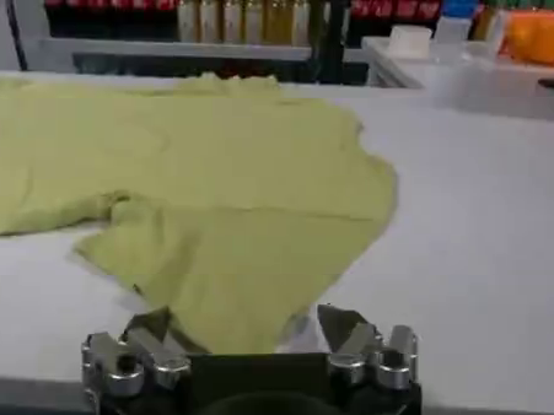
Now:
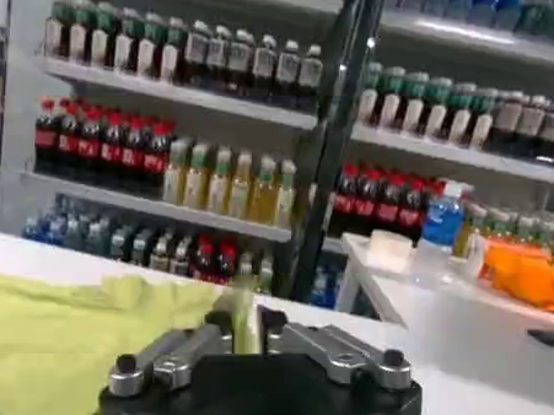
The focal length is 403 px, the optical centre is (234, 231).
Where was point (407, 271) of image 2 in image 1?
[427, 56]
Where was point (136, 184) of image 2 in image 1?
[152, 29]
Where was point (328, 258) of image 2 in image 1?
[348, 73]
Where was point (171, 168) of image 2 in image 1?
[183, 3]
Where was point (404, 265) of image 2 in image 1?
[425, 53]
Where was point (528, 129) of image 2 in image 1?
out of view
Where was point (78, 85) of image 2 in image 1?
out of view
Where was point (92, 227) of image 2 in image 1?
hidden
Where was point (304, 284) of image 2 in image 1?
hidden
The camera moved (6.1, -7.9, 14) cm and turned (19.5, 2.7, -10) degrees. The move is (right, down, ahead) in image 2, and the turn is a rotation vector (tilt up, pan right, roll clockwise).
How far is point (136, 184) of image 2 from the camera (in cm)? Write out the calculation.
Match in image 1: (152, 29)
Lens distortion: small
Without the rotation = (152, 29) rotated by (-19.5, -2.7, 10) degrees = (163, 168)
Shift in x = 163 - 136 = 27 px
Pixels from centre = 163 - 234 = -71 px
Depth = (focal length · move right - pixels from centre · move ahead) / shift = (403 · 6.1 - (-71) · 14) / 27 = (2458.3 - (-994)) / 27 = 3452.3 / 27 = 127.9 cm
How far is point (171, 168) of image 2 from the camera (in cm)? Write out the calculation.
Match in image 1: (183, 3)
Lens distortion: small
Without the rotation = (183, 3) rotated by (-19.5, -2.7, 10) degrees = (195, 153)
Shift in x = 195 - 171 = 24 px
Pixels from centre = 195 - 234 = -39 px
Depth = (focal length · move right - pixels from centre · move ahead) / shift = (403 · 6.1 - (-39) · 14) / 24 = (2458.3 - (-546)) / 24 = 3004.3 / 24 = 125.2 cm
